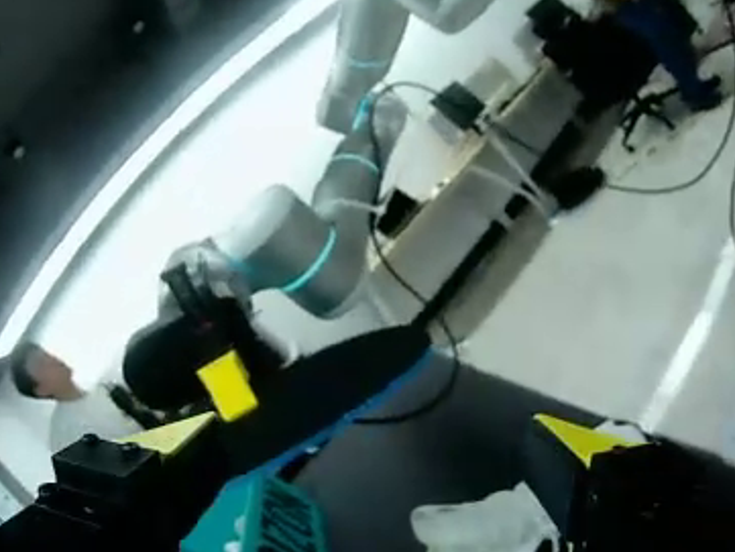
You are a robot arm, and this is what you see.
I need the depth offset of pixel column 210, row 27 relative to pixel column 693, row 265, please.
About 1.48 meters.
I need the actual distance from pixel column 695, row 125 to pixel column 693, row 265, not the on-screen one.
About 1.28 meters.
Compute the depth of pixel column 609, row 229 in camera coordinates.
About 2.20 meters.
